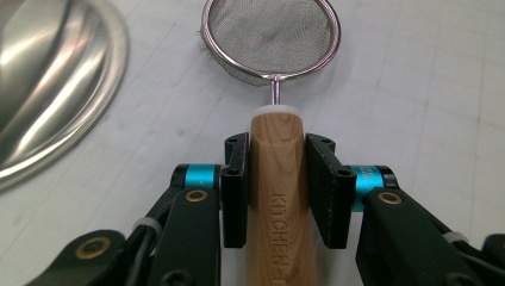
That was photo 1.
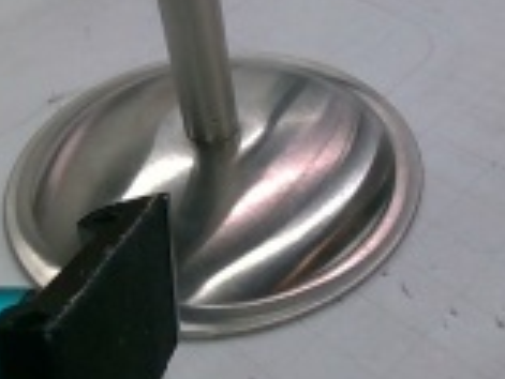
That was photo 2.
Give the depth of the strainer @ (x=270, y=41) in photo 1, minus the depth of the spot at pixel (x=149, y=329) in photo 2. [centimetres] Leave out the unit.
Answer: 3.8
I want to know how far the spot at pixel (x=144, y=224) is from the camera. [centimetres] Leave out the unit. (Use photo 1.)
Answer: 6.4
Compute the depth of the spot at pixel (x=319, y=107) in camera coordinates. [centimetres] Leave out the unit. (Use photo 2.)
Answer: 27.6
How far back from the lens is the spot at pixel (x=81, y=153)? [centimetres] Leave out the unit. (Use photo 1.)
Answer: 12.0
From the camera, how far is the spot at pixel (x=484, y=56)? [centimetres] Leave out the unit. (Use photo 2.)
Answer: 30.6
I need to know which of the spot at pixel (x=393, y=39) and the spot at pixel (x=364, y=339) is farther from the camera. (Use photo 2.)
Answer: spot at pixel (x=393, y=39)
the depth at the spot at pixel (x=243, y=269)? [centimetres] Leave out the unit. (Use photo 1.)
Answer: 9.6
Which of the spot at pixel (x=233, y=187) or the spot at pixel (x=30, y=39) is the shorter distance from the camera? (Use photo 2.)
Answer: spot at pixel (x=233, y=187)
